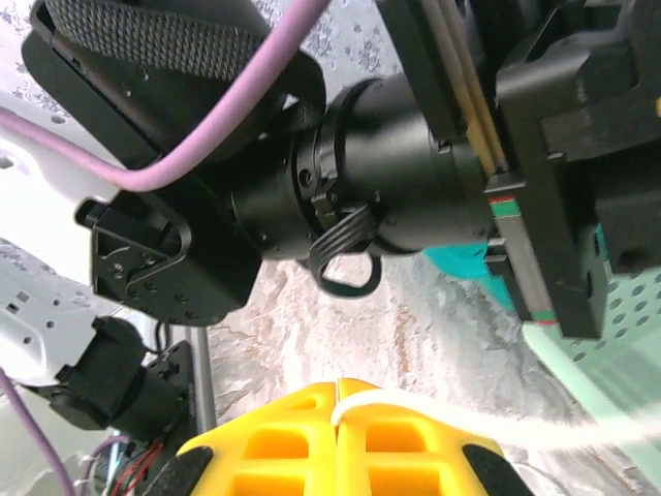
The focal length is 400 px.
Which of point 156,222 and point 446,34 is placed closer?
point 446,34

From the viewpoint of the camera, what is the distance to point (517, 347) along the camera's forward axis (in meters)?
0.303

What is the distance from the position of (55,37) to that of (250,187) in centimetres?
6.9

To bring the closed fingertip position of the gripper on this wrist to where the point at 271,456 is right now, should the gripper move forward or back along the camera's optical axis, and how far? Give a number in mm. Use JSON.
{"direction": "back", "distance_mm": 22}

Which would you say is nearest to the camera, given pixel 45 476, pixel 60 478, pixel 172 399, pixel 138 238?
pixel 138 238

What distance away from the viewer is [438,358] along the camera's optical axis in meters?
0.330

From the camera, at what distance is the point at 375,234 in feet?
0.405

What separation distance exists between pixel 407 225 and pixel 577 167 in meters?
0.045

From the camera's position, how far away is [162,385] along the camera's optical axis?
1.364 feet

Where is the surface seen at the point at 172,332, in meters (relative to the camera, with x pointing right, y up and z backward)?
(-0.218, -0.115, -0.552)

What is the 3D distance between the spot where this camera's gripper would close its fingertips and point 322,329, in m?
0.328

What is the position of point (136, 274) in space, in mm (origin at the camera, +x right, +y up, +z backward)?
(-82, -11, -168)

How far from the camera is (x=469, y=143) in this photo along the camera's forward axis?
0.090m

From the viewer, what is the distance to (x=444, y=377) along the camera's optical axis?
0.316 meters

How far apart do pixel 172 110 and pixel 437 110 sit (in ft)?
0.251

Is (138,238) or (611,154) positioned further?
(138,238)

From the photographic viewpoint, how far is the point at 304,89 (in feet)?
0.404

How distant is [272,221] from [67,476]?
347 mm

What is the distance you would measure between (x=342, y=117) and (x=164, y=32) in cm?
5.2

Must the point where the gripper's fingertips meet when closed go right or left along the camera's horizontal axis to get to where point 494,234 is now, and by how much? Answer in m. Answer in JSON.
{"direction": "right", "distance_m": 0.040}

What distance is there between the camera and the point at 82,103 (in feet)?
0.417

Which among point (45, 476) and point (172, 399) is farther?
point (45, 476)

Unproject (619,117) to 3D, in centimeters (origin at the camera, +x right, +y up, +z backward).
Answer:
(4.8, 2.2, -6.6)

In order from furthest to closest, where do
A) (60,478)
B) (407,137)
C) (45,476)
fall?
(45,476) > (60,478) > (407,137)

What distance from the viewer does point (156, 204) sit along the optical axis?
0.145m

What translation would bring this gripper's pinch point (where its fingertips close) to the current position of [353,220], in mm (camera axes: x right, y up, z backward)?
(5, 44, -27)

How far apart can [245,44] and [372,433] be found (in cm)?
10.0
